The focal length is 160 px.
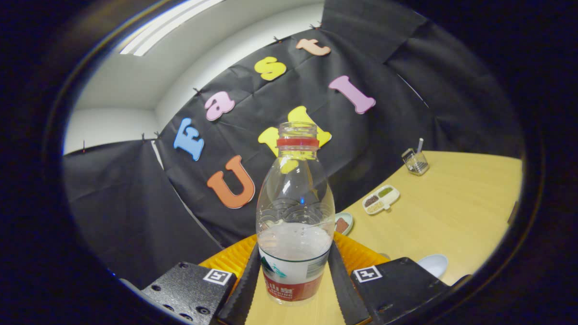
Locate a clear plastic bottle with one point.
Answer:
[295,218]

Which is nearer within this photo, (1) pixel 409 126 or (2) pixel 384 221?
(2) pixel 384 221

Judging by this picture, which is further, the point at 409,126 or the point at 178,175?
the point at 178,175

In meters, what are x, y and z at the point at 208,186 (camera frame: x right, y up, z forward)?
(-0.515, -0.169, 0.890)

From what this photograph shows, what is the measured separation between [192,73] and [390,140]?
1.718m

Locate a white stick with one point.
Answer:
(420, 144)

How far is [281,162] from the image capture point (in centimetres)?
10.5

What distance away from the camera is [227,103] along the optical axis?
0.897m

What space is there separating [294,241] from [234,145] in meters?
0.878

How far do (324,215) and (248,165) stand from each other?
2.655 ft

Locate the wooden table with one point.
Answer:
(452, 218)

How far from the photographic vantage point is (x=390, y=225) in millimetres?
391

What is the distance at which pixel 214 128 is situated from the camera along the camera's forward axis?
0.903 metres

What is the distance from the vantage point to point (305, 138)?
0.099 metres

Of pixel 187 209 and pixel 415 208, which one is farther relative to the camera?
pixel 187 209

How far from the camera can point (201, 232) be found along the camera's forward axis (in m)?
0.835

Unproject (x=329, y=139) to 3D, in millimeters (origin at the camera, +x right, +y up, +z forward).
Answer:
(215, 144, 808)

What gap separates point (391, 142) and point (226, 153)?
991 mm

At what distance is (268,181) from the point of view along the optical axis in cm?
10.7

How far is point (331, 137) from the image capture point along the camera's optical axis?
0.806m
